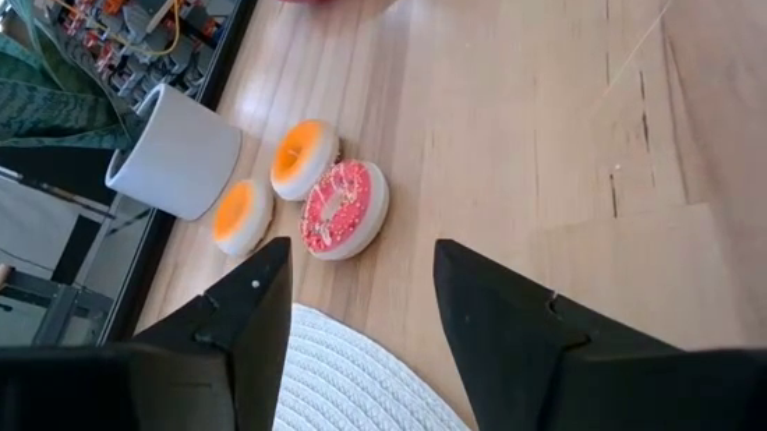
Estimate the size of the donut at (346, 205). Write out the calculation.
Actual size ≈ 4.6 cm
Opposite edges: (326, 259), (363, 161)
Size in pixels = sqrt((363 - 326)^2 + (259 - 161)^2) = 105 px
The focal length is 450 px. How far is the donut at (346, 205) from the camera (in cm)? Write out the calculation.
Distance from the camera = focal length * actual size / size in pixels = 450 * 4.6 / 105 = 19.7 cm
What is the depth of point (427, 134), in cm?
20.3
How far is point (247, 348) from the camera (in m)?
0.068
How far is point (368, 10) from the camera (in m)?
0.305
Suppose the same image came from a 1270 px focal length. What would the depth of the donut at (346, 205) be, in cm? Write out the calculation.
Distance from the camera = focal length * actual size / size in pixels = 1270 * 4.6 / 105 = 55.6 cm
